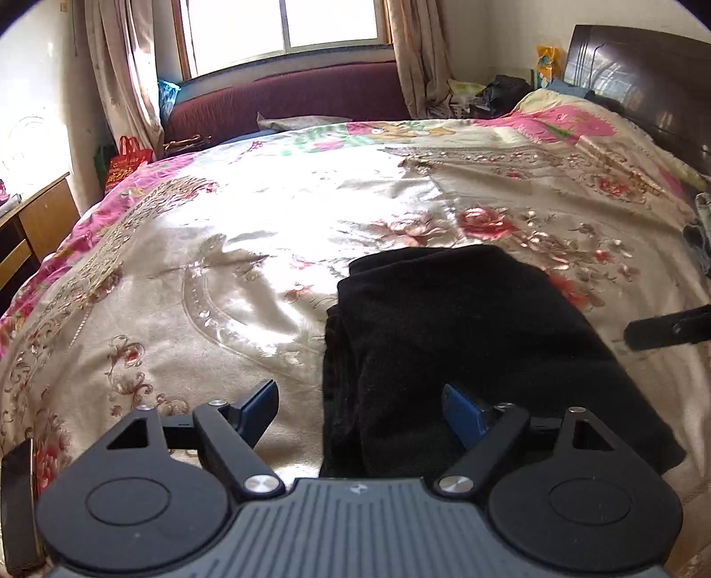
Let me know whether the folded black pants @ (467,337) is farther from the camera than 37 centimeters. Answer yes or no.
No.
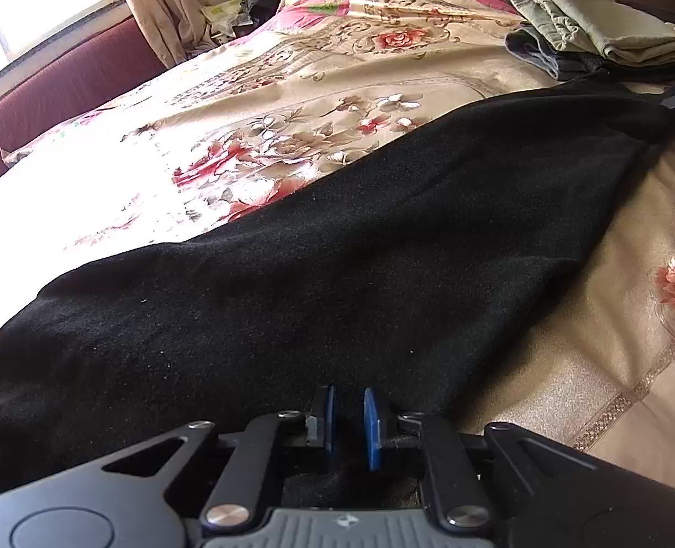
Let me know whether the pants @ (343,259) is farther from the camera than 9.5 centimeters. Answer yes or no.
Yes.
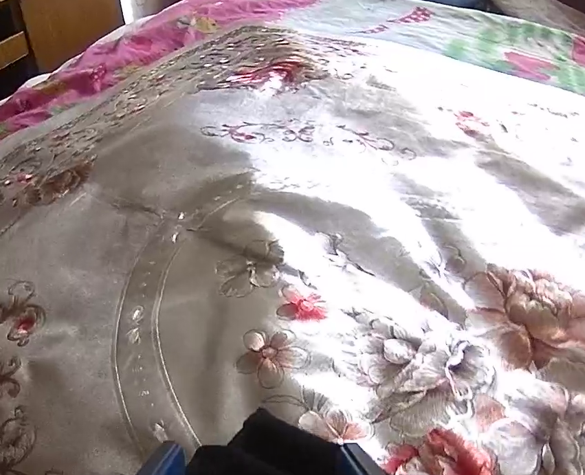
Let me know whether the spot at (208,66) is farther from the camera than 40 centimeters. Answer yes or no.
Yes.
